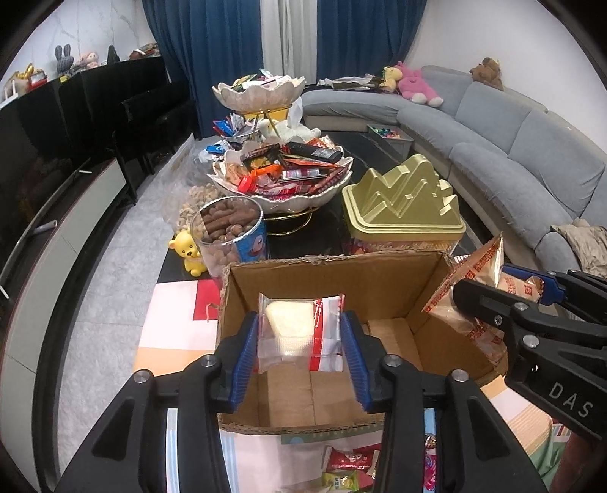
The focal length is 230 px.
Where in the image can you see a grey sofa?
[512, 152]

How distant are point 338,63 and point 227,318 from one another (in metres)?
2.655

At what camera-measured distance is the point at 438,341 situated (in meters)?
0.237

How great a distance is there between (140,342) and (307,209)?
37.3 cm

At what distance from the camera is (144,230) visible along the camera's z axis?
1.139 metres

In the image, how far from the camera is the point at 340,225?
47.8 centimetres

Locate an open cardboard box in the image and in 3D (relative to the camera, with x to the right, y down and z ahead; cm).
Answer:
[326, 273], at (2.6, 1.6, 22.8)

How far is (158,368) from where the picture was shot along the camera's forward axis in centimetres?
27.8

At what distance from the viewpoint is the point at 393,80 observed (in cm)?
170.7

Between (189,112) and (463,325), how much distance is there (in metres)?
2.503

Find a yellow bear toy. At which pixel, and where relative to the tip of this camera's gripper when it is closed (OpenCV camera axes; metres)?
(188, 252), offset (-0.189, -0.043, 0.229)

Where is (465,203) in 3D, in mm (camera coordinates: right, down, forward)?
(961, -317, 1087)

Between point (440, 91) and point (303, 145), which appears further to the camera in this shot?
point (440, 91)

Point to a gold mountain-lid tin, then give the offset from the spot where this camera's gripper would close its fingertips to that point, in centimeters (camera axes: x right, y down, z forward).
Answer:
(402, 212), offset (14.7, -9.9, 17.9)

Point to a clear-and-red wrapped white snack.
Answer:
(292, 322)

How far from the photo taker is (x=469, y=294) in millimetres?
99

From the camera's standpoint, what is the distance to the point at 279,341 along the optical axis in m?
0.108

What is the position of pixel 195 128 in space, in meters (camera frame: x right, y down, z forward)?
(-1.130, -1.384, 2.033)

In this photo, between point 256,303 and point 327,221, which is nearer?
point 256,303

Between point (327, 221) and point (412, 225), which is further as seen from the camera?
point (327, 221)

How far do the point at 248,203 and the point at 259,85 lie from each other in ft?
0.742

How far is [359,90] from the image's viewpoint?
1558mm

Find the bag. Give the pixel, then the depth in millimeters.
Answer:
(487, 264), 98 millimeters
